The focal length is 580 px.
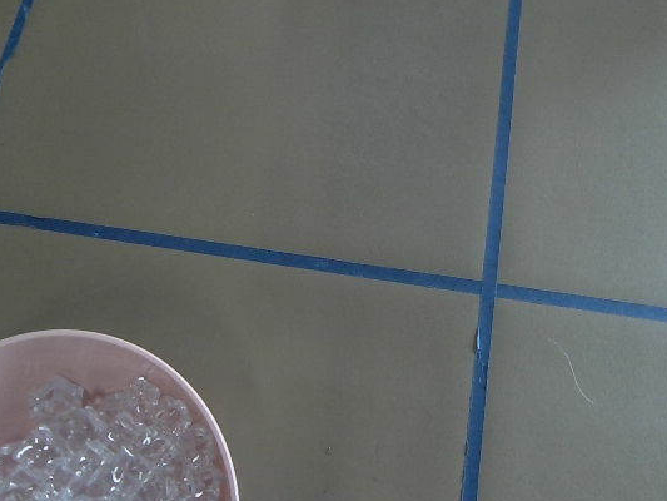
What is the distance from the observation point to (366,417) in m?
0.39

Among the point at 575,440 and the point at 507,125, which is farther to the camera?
the point at 507,125

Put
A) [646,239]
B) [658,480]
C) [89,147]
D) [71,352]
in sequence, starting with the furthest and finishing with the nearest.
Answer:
[89,147] > [646,239] > [658,480] > [71,352]

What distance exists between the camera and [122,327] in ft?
1.34

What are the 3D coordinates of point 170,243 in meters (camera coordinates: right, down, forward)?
(-0.120, -0.005, 0.426)

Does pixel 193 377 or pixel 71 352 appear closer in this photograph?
pixel 71 352

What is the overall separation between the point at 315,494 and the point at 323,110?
27.9 cm

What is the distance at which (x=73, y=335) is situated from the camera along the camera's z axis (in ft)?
1.03

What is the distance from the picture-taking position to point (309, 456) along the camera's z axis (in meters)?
0.38

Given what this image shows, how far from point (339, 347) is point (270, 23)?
26.9 cm

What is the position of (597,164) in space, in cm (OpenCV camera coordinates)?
(19.9, -6.4, 43.5)

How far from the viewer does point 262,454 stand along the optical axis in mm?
385

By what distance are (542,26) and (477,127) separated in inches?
4.18

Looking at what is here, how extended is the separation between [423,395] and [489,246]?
0.385ft

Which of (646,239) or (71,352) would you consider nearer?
(71,352)

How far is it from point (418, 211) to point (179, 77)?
218mm

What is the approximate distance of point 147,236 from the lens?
0.43 meters

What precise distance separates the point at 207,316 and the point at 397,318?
0.442 feet

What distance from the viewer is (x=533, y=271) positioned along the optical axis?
16.29 inches

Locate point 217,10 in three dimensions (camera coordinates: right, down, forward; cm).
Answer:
(-9.6, -19.8, 47.9)

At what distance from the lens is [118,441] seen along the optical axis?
0.35 m

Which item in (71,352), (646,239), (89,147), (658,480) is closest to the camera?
(71,352)

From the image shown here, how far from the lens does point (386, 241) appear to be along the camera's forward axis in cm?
42.3
